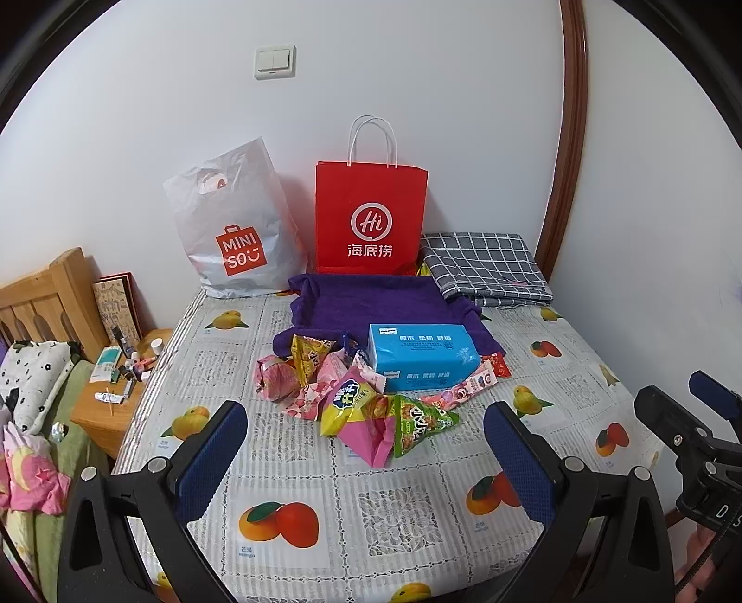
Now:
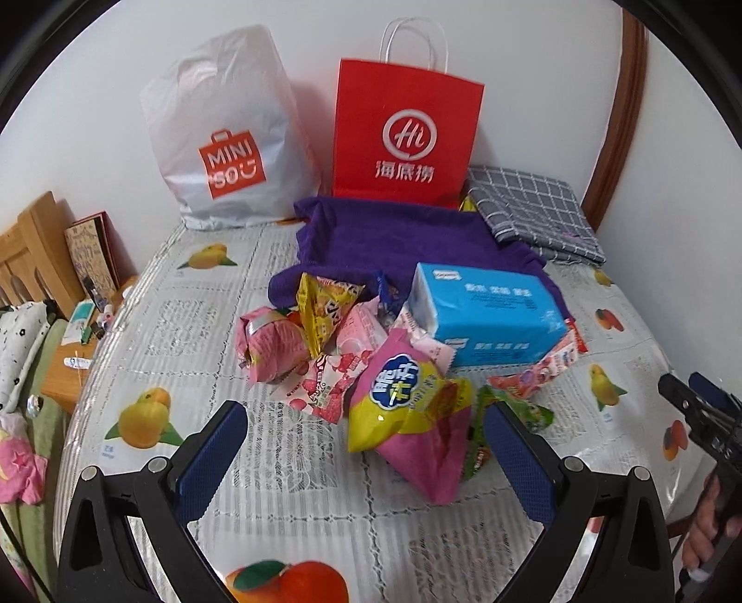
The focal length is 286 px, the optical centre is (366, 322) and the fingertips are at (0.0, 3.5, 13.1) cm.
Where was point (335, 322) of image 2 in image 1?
[316, 364]
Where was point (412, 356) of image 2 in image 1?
[355, 380]
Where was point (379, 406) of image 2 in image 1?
[336, 408]
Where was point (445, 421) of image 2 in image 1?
[381, 420]
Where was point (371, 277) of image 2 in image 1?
[340, 335]
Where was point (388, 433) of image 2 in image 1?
[342, 423]
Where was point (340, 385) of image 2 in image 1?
[317, 399]
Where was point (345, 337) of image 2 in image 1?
[322, 374]
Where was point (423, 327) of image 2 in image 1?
[370, 365]
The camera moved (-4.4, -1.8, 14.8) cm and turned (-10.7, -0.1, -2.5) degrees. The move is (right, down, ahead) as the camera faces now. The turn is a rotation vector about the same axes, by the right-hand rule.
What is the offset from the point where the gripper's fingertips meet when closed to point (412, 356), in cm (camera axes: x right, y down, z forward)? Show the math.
In image 1: (355, 380)
Lens distortion: small
With the camera's turn undone = (355, 380) rotated by (10.7, 0.1, 2.5) degrees = (354, 325)
Disparity in x = 354 - 412 = -58 px
Pixels from centre = 354 - 366 = -12 px
Depth = (focal length · move right - pixels from centre · move ahead) / disparity = (286 · (-4.4) - (-12) · 14.8) / (-58) = (-1258.4 - (-177.6)) / (-58) = -1080.8 / (-58) = 18.6 cm
Right of the camera = (x - centre x) · depth / focal length = (412 - 366) · 18.6 / 286 = 3.0 cm
Down from the camera = (y - centre y) · depth / focal length = (356 - 322) · 18.6 / 286 = 2.2 cm
From the fingertips = (right, down, depth) - fingertips = (3.0, 2.2, 18.6) - (0.0, 3.5, 13.1) = (3.0, -1.3, 5.5) cm
If I closed now, would that point be between the fingertips? no
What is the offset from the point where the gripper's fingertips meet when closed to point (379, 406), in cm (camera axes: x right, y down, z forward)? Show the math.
In image 1: (336, 408)
Lens distortion: small
With the camera's turn undone = (336, 408) rotated by (10.7, 0.1, 2.5) degrees = (335, 351)
Disparity in y = 351 - 406 = -55 px
Pixels from centre = 351 - 322 = 29 px
Depth = (focal length · move down - pixels from centre · move ahead) / disparity = (286 · (-1.8) - 29 · 14.8) / (-55) = (-514.8 - 429.2) / (-55) = -944 / (-55) = 17.2 cm
Right of the camera = (x - centre x) · depth / focal length = (379 - 366) · 17.2 / 286 = 0.8 cm
Down from the camera = (y - centre y) · depth / focal length = (406 - 322) · 17.2 / 286 = 5.1 cm
From the fingertips = (right, down, depth) - fingertips = (0.8, 5.1, 17.2) - (0.0, 3.5, 13.1) = (0.8, 1.6, 4.1) cm
If I closed now, would that point be between the fingertips? no
